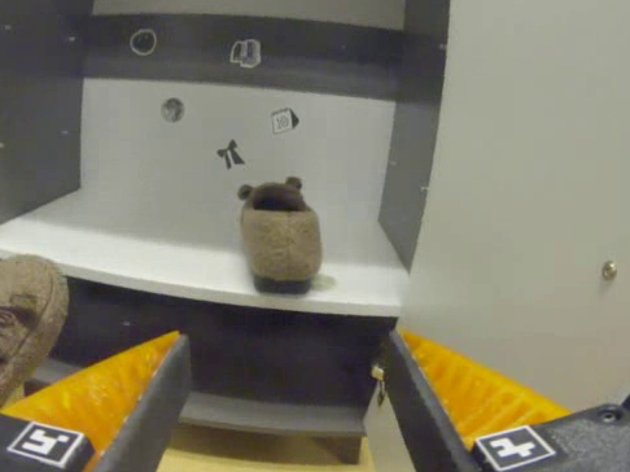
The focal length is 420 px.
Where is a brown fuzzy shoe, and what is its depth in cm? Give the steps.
Pixel: (276, 217)
Endpoints: (243, 245), (318, 230)
Apparent size = √((318 - 243)² + (245 - 230)²) = 76 px
Physical size ≈ 6.9 cm
Depth = focal length · physical size / apparent size = 420 · 6.9 / 76 = 38.1 cm
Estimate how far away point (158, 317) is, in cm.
58.2
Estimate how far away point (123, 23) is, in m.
0.594
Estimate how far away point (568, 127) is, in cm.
16.6
